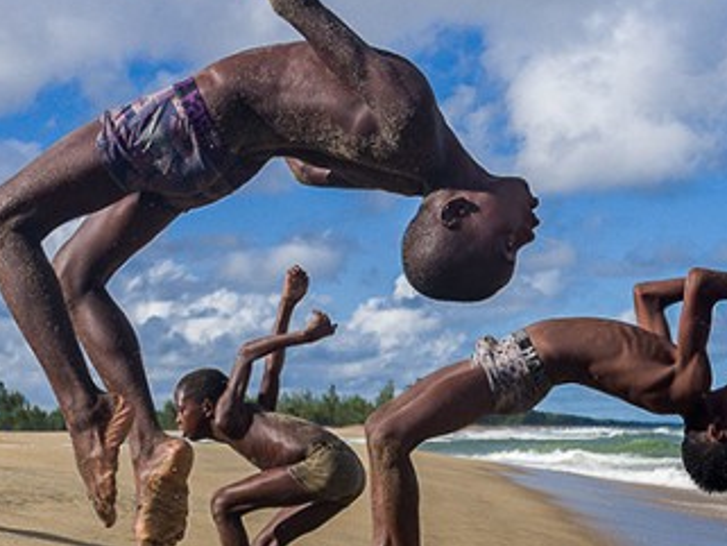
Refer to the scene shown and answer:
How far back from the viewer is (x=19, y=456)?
18175mm

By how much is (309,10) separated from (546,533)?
13342 mm

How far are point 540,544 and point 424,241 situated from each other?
11.7 metres

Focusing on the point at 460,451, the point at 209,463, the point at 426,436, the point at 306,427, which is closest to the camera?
the point at 426,436

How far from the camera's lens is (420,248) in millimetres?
3690

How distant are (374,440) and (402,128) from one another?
1211 mm

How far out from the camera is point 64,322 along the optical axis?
12.5ft

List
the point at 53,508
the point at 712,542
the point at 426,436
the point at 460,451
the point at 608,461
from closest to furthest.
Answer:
the point at 426,436 → the point at 53,508 → the point at 712,542 → the point at 608,461 → the point at 460,451

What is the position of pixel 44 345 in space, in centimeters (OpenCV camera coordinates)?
(-87, 20, 377)

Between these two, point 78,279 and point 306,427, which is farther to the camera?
point 306,427

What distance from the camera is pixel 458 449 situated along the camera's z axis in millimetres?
53093

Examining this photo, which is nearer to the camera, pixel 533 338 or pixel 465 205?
pixel 465 205

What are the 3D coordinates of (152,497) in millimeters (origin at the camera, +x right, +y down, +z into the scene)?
(-566, 602, 3716)

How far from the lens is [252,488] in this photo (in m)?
7.74

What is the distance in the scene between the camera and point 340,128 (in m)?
3.60

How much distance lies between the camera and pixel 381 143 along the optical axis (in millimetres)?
3585

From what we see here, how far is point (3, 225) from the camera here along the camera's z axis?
374cm

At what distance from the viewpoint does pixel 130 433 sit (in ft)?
12.6

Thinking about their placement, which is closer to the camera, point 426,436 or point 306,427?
point 426,436

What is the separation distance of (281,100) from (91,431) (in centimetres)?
103

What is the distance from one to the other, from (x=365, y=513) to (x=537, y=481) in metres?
11.9

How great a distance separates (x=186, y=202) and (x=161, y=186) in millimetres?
174

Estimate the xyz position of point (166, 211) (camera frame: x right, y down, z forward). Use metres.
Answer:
(-0.56, -0.18, 3.96)
